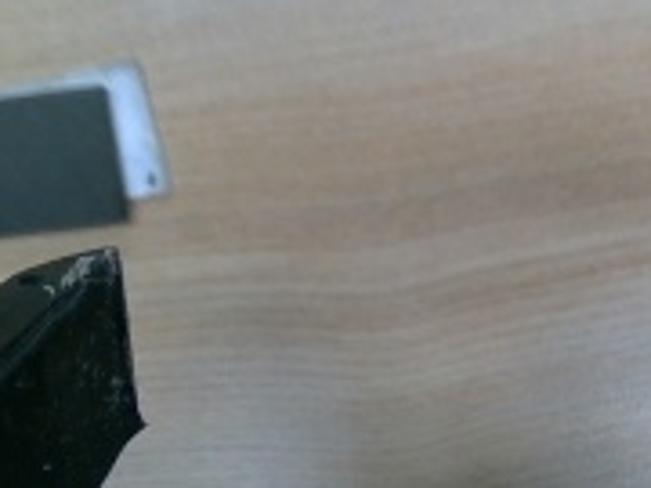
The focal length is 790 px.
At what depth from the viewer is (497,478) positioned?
127 millimetres

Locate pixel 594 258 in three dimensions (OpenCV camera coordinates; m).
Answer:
(0.042, 0.002, 0.119)

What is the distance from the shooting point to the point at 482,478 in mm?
128

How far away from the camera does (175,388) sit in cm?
13.1

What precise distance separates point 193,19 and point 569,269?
6.8cm

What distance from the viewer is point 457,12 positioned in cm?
11.5

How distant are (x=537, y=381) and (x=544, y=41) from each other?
5.3 centimetres

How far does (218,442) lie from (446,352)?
41 mm

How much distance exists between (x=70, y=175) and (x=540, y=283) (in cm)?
7.4

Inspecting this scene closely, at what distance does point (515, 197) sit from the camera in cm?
11.8

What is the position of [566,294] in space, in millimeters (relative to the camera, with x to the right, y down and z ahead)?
(38, 8, 120)

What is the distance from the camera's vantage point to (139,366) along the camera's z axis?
0.13 m

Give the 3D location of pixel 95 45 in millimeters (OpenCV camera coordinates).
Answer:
(-34, -30, 122)

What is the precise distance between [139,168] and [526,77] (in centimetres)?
6.0

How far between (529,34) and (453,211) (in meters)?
0.03

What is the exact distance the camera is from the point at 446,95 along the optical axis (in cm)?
11.7

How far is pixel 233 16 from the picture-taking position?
0.12m

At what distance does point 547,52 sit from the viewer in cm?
11.4
